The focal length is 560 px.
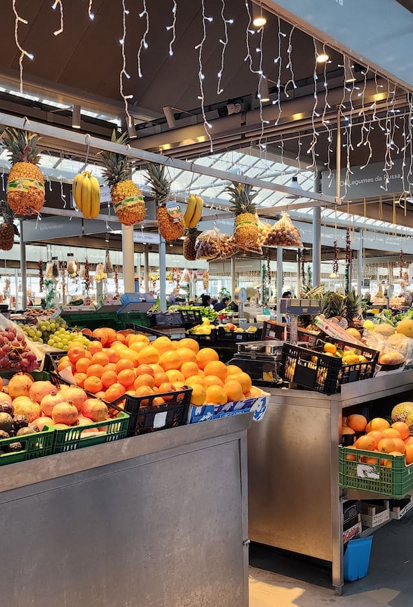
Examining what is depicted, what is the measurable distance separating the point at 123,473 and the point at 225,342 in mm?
4095

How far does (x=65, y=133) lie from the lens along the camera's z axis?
11.3ft

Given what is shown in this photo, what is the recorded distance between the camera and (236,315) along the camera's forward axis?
975 centimetres

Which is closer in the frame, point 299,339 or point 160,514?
point 160,514

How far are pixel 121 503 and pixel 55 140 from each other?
17.2 ft

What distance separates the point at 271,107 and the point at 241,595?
542cm

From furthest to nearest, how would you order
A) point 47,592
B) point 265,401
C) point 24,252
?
1. point 24,252
2. point 265,401
3. point 47,592

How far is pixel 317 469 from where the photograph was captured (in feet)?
11.0

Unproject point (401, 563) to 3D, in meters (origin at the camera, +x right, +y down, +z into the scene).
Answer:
(1.24, 1.66, 3.57)

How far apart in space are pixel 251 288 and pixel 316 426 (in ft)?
35.8

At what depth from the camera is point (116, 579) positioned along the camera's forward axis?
2.19 meters

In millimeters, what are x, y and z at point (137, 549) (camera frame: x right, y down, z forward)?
(-280, 1004, 2271)

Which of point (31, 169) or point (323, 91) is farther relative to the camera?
point (323, 91)

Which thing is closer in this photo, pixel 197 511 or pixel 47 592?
pixel 47 592

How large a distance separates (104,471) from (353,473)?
1596 mm

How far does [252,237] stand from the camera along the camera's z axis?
5.81m

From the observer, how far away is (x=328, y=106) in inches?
246

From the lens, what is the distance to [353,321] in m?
4.77

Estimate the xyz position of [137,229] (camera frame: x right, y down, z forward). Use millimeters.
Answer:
(-1499, -1607, 12235)

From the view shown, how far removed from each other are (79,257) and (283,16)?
1568 centimetres

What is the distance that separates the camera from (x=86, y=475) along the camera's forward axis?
6.97ft

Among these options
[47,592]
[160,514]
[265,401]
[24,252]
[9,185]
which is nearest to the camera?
[47,592]

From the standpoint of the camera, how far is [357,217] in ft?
62.5
